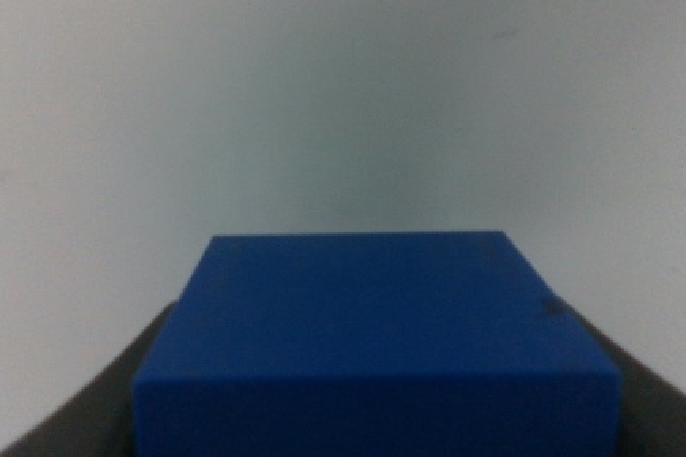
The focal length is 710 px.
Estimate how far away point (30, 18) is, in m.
0.163
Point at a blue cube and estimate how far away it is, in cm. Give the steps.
Pixel: (376, 348)
Endpoints: (154, 344), (598, 344)
Size in pixels = 598 - 154 = 444 px
Real size ≈ 5.9 cm
Distance from the camera = focal length * real size / size in pixels = 710 * 5.9 / 444 = 9.4 cm
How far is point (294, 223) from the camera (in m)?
0.173
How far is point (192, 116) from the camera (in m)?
0.168
